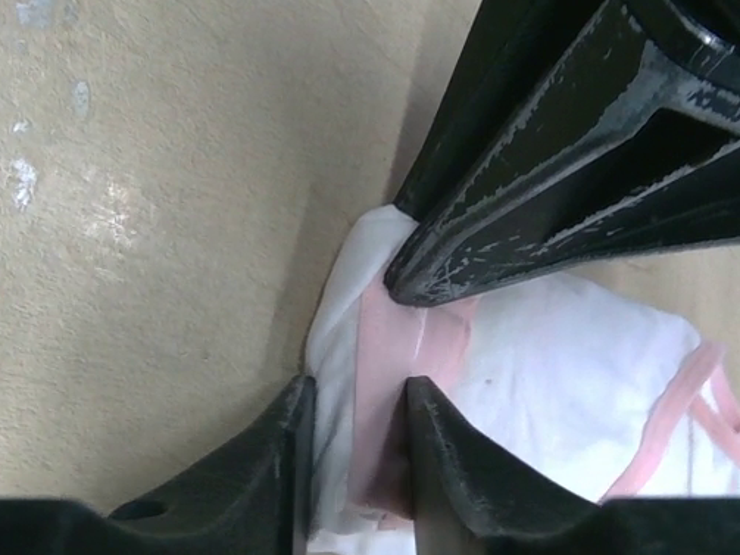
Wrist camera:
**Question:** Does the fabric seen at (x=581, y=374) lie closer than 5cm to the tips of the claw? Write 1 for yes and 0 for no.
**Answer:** 0

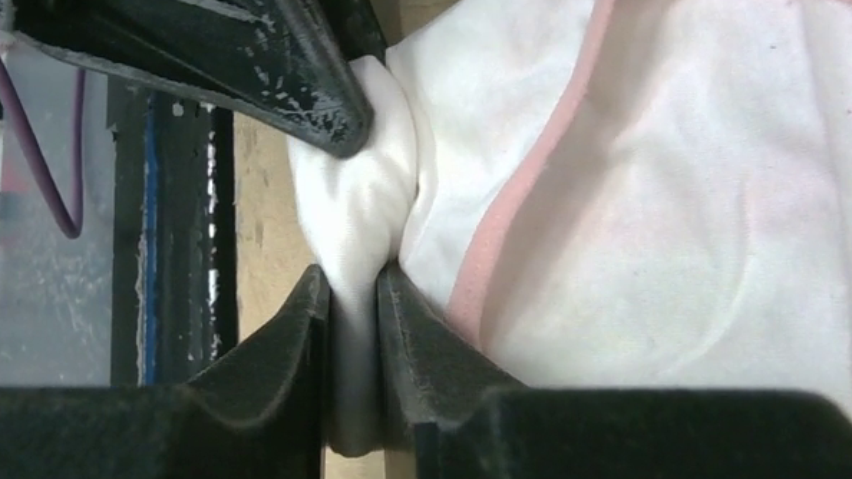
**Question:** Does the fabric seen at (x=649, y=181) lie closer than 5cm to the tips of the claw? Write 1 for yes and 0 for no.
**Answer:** 0

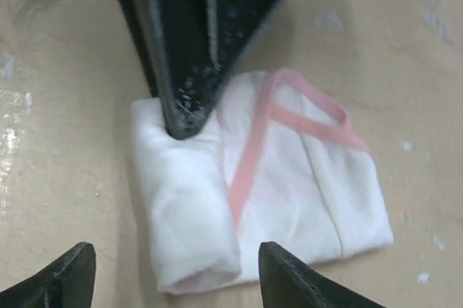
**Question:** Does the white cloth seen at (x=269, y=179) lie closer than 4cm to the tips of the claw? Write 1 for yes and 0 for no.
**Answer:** 0

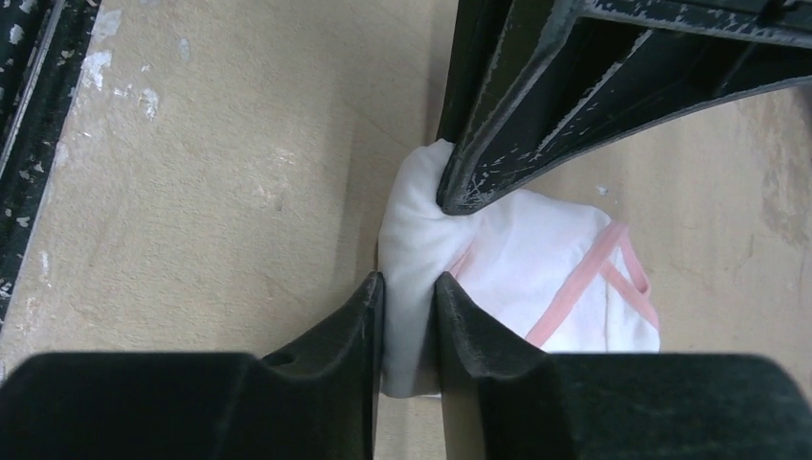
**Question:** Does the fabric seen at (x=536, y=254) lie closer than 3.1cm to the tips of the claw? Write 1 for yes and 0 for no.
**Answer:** 0

